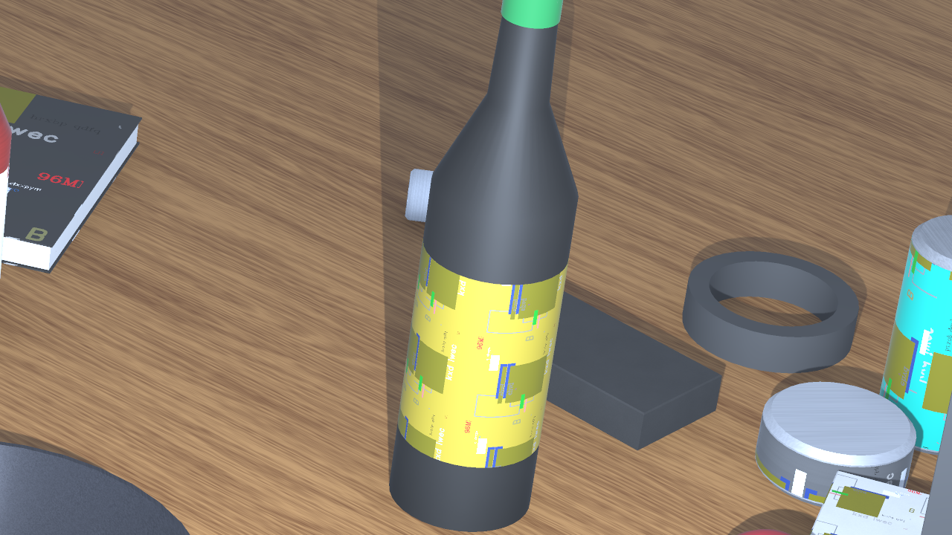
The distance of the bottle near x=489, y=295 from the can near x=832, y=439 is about 0.8 ft.
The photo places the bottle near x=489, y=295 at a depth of 6.7 ft.
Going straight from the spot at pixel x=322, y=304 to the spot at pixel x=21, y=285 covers 0.6 ft.
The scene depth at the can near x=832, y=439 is 7.2 ft.
